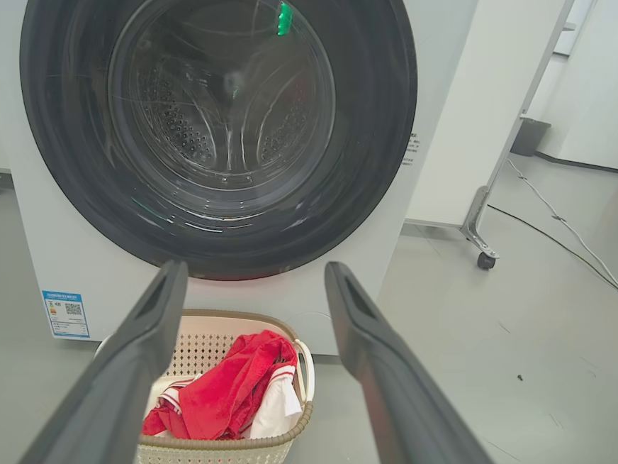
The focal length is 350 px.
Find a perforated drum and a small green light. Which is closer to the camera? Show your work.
Perforated drum: at (176, 129), depth ~ 49.0 cm
Small green light: at (284, 18), depth ~ 39.2 cm
Compare the depths: 39.2 < 49.0
Closer to the camera: small green light
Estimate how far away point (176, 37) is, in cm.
42.9
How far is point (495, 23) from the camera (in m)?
0.865
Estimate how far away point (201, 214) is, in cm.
50.5
